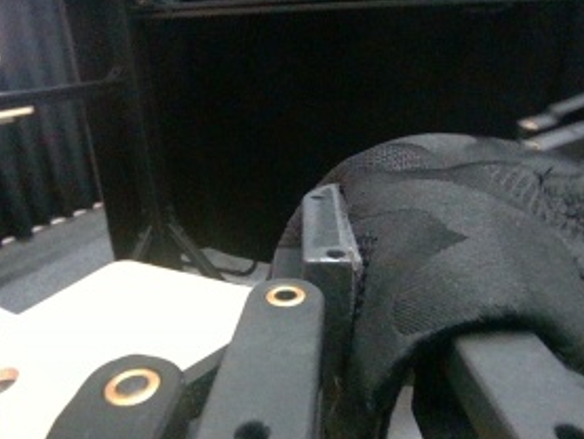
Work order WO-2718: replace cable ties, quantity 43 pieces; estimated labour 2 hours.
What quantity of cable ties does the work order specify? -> 43 pieces
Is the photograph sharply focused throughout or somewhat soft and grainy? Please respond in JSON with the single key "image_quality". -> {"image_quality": "somewhat soft and grainy"}
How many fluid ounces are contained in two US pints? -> Two US pints contain 32 US fluid ounces.
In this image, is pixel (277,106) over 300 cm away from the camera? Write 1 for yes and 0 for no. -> 0
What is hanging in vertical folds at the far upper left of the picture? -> A dark curtain
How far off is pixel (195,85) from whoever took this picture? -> 155 cm
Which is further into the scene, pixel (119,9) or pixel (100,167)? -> pixel (100,167)
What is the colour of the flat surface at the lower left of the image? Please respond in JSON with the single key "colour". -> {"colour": "white"}
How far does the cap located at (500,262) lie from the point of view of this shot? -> 7 cm
